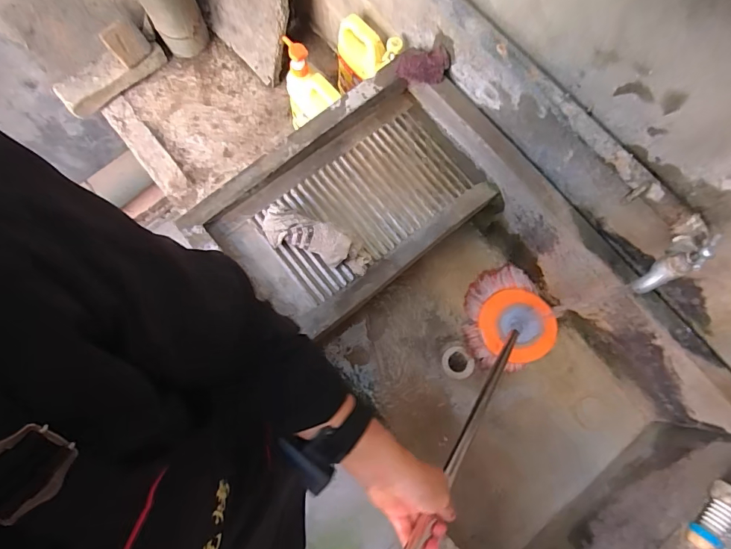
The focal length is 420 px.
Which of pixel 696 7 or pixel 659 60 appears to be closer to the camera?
pixel 696 7

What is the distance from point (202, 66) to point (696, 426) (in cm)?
125.0

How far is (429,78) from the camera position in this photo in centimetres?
72.6

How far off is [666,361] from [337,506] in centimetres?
98.1

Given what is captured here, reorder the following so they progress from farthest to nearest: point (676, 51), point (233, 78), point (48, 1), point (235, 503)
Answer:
point (233, 78) > point (48, 1) > point (676, 51) > point (235, 503)

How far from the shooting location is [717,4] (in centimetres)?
38.0

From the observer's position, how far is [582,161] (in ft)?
2.073

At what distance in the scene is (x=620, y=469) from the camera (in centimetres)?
80.1

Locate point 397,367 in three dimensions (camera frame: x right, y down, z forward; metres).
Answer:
(0.062, 0.188, 0.846)

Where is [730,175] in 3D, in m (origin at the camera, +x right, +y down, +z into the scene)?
(0.394, -0.107, 0.472)

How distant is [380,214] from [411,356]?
1.009ft

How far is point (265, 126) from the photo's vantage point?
38.18 inches

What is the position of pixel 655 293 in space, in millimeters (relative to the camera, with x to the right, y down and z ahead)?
(463, 32, 692)

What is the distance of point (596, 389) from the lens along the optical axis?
2.824 feet

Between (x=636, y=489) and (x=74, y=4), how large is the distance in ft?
4.561

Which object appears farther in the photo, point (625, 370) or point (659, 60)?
point (625, 370)

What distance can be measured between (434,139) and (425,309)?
33.4 cm

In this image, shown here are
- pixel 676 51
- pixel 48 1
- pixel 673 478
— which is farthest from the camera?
pixel 48 1

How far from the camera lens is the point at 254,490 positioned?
1.433 ft

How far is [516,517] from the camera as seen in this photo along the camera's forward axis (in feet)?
2.658

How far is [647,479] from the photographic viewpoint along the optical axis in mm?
728

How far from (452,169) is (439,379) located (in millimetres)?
411

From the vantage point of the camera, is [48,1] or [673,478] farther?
[48,1]
